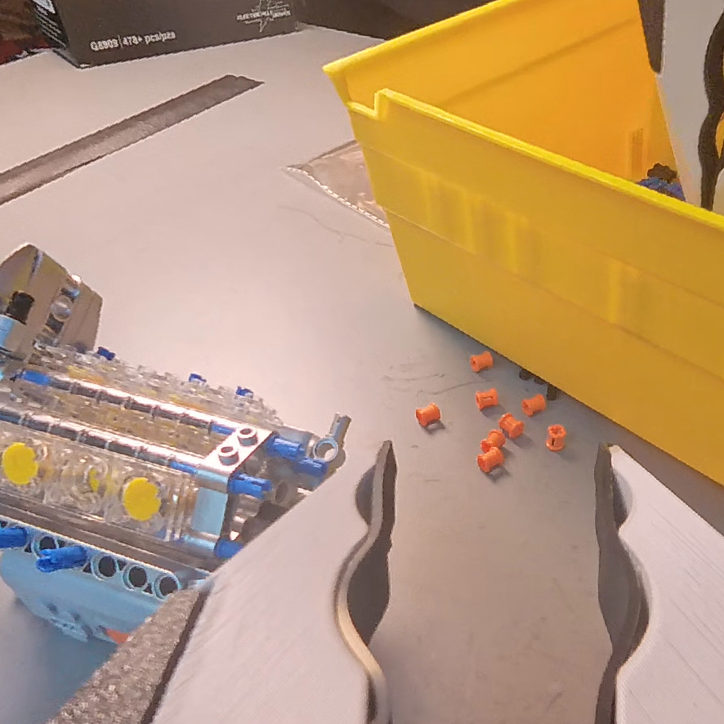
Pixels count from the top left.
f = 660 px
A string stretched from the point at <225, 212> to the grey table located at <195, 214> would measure 0.6 inches.
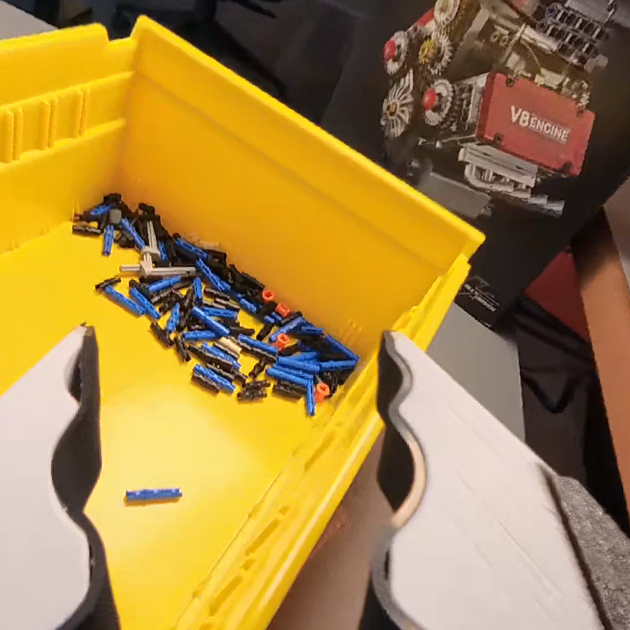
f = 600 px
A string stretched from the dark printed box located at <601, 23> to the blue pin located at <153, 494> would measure 13.2 inches.
